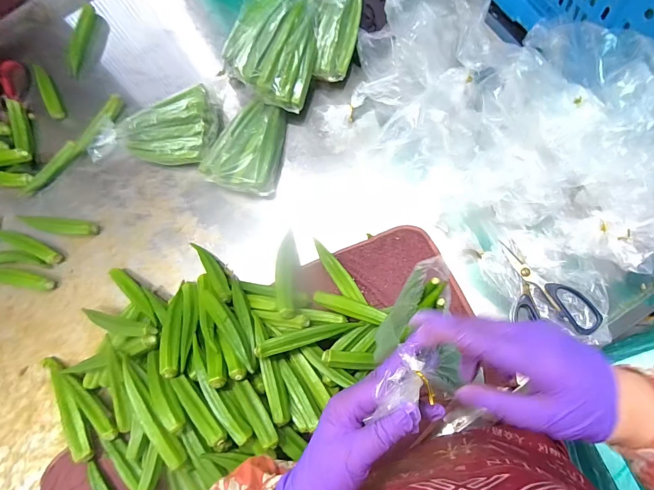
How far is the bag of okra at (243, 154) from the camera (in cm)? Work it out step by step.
Edges: (263, 101), (229, 190)
Actual size ≈ 15.1 cm
Size in the image = √((263 − 229)² + (190 − 101)²) = 95 px
Focal length ≈ 340 px
Depth = focal length × actual size / size in the image = 340 × 15.1 / 95 = 54.0 cm
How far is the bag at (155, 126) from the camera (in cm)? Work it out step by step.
Edges: (92, 161), (219, 105)
Actual size ≈ 22.8 cm
Size in the image = √((219 − 92)² + (161 − 105)²) = 139 px
Depth = focal length × actual size / size in the image = 340 × 22.8 / 139 = 55.8 cm
